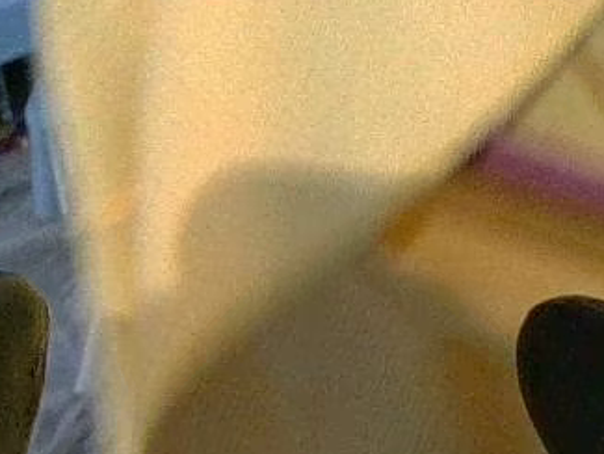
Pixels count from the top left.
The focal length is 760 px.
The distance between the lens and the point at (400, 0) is 3.8 in.
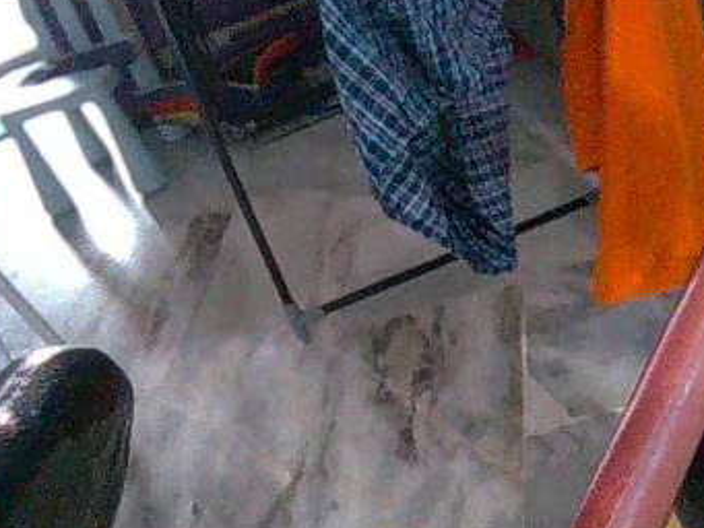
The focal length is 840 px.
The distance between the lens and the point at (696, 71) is 30.8 in.
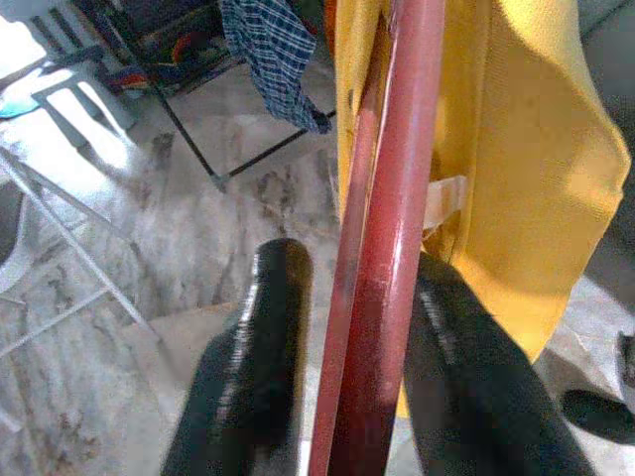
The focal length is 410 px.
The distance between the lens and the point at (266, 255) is 3.3 in.
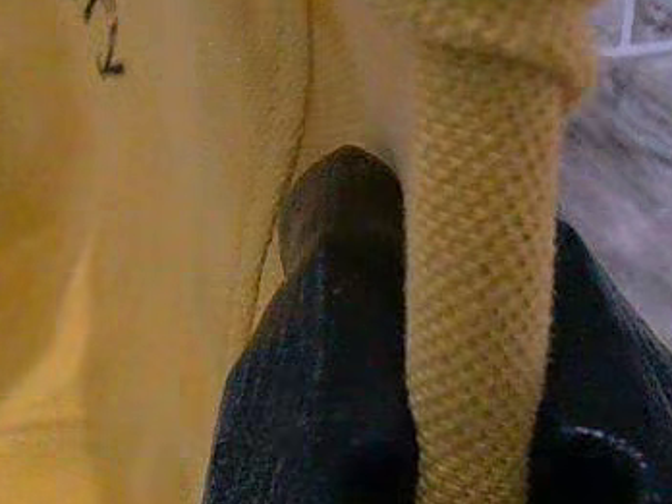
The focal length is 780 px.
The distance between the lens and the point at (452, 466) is 2.3 in.
